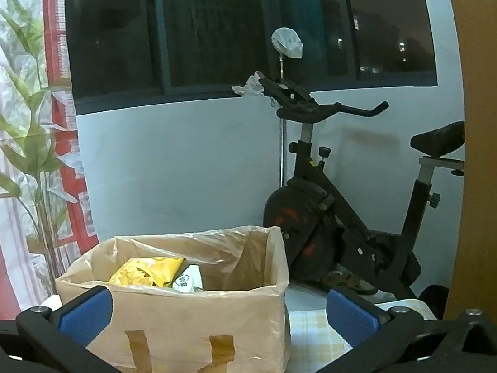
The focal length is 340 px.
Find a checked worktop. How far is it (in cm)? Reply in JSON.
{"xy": [312, 326], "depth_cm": 62.4}
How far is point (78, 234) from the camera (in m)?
1.007
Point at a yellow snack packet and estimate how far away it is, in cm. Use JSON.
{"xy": [149, 272], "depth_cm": 48.4}
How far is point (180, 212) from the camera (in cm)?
159.0
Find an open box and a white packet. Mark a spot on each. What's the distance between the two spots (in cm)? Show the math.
Open box: at (195, 328), depth ≈ 38.6 cm
White packet: at (189, 281), depth ≈ 49.9 cm
Difference in the image plane ≈ 3.8 cm
Depth difference = 49.9 − 38.6 = 11.3 cm
Distance = √(difference in the image plane² + depth difference²) = √(3.8² + 11.3²) = 11.9 cm
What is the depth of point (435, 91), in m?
1.117
